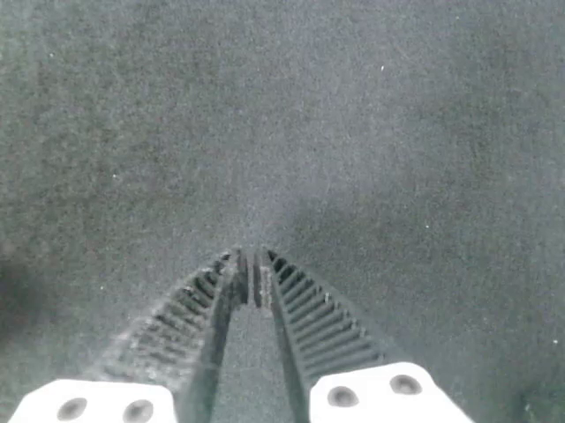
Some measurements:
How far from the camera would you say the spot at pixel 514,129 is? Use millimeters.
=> 192 mm
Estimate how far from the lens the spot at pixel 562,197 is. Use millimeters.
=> 186 mm
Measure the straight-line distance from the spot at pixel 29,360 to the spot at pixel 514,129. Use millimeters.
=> 242 mm
